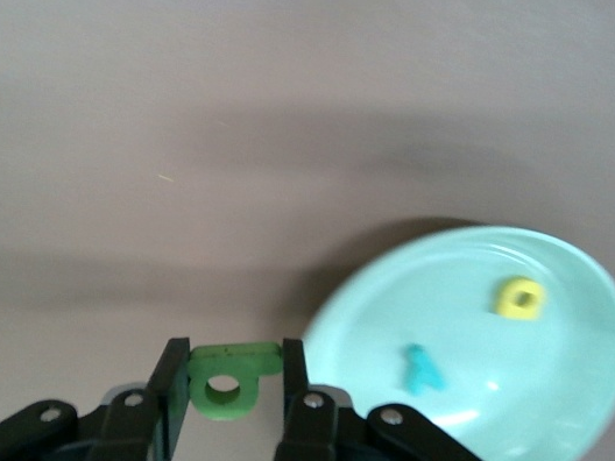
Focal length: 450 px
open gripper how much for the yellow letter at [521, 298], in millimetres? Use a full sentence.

In reality, the yellow letter at [521, 298] is 26 millimetres wide.

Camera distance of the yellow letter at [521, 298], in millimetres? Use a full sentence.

In this image, the depth of the yellow letter at [521, 298] is roughly 262 millimetres.

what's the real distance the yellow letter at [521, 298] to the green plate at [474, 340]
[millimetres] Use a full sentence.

The distance separating the yellow letter at [521, 298] and the green plate at [474, 340] is roughly 37 millimetres.

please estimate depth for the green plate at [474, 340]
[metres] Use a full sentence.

The distance between the lens and the green plate at [474, 340] is 0.272 metres.

